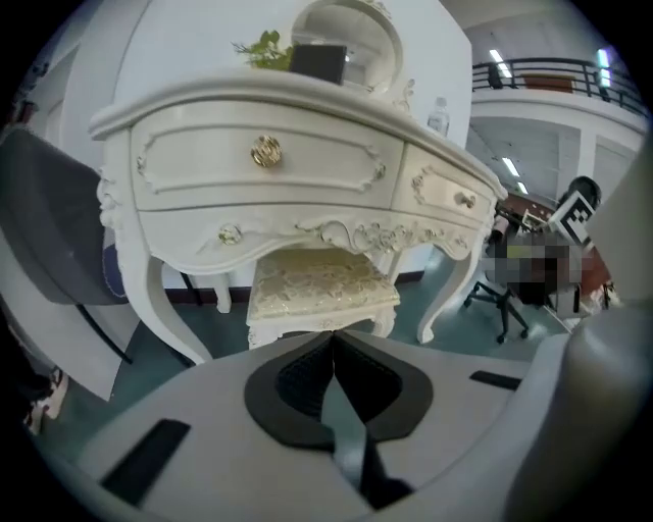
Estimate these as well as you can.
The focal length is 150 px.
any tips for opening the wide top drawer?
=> Grip the gold knob firmly and pull straight out, slowly, so the things on top don't tip.
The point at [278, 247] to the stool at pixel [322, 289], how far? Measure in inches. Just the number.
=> 7.3
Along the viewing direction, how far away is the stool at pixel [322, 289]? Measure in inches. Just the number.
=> 13.6
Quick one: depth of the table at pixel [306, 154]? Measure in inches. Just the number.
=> 5.9
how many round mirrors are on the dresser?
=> There is one mirror.
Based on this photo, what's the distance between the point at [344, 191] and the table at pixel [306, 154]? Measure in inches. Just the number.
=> 2.5
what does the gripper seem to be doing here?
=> approaching a dressing table, maybe to open a drawer
